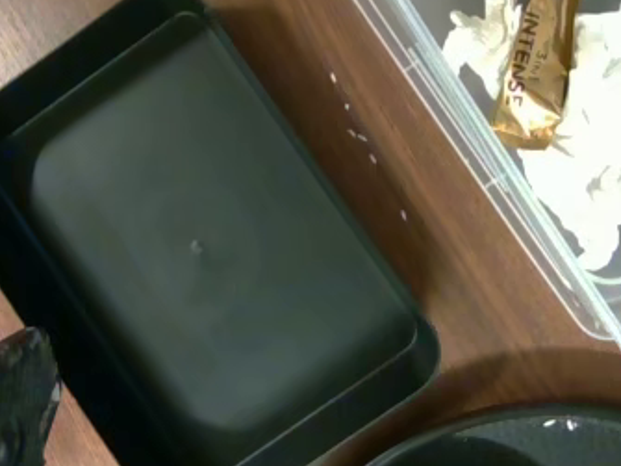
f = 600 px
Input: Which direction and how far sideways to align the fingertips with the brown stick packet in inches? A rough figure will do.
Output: Right: 4 in.
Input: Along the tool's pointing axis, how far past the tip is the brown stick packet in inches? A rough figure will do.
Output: 9 in.
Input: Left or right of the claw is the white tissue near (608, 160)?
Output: Right.
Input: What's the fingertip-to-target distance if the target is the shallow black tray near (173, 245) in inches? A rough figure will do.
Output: 12 in.
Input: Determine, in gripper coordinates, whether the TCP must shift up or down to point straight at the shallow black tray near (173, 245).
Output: Down.
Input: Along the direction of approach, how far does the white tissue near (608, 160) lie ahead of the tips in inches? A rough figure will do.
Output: 9 in.
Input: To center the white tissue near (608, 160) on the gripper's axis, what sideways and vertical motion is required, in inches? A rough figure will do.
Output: Right: 6 in and down: 3 in.
